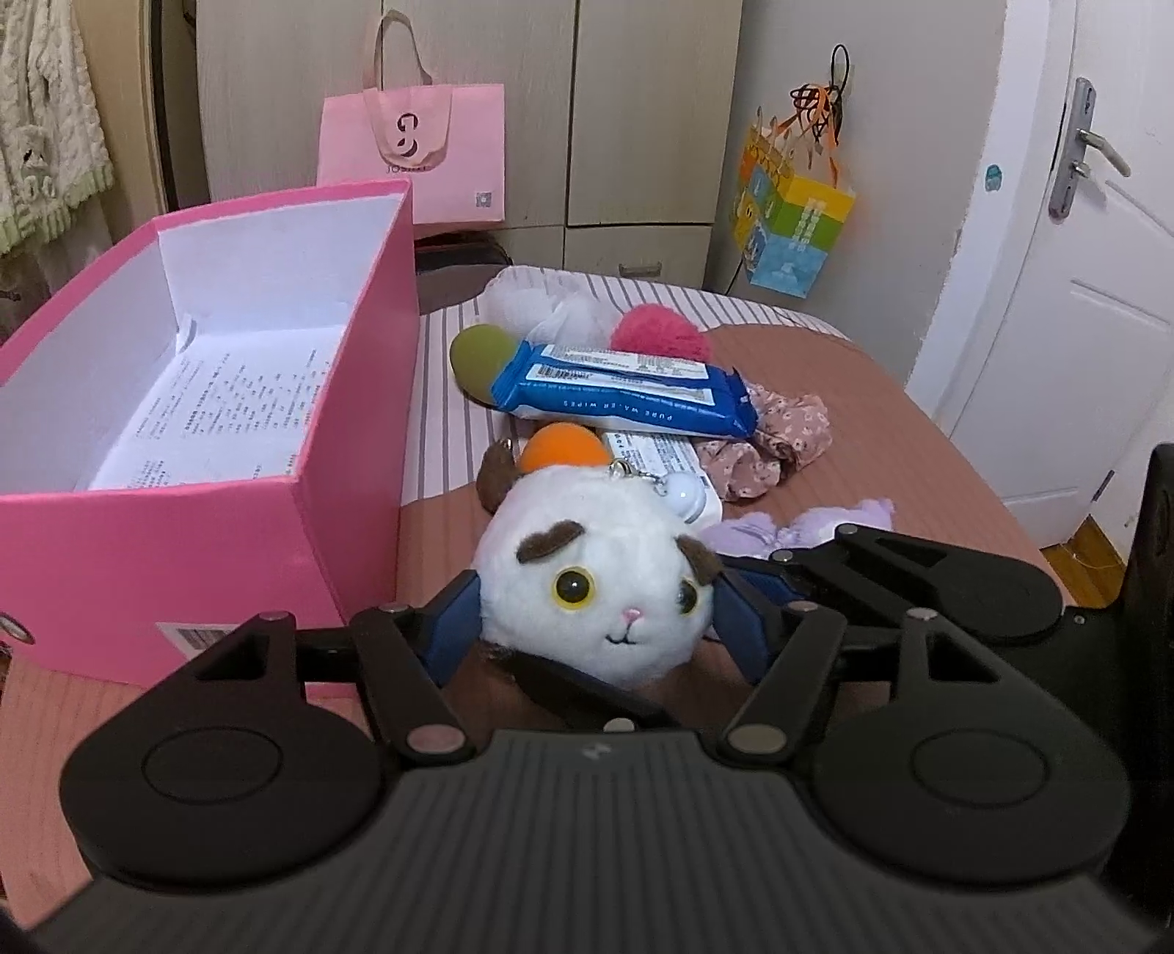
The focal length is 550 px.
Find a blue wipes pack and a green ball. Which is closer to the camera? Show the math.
Blue wipes pack: at (548, 382), depth ≈ 25.7 cm
Green ball: at (478, 352), depth ≈ 29.9 cm
Depths: 25.7 < 29.9
Closer: blue wipes pack
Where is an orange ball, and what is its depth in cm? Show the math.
Pixel: (560, 442)
Edges: (523, 449), (601, 442)
Span in pixels = √((601 − 523)² + (449 − 442)²) = 78 px
True span ≈ 3.4 cm
Distance from the camera = focal length × true span / span in pixels = 550 × 3.4 / 78 = 24.0 cm
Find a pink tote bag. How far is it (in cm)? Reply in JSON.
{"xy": [434, 133], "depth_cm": 75.8}
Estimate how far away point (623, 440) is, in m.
0.27
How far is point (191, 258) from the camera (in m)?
0.30
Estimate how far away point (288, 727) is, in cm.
5.7
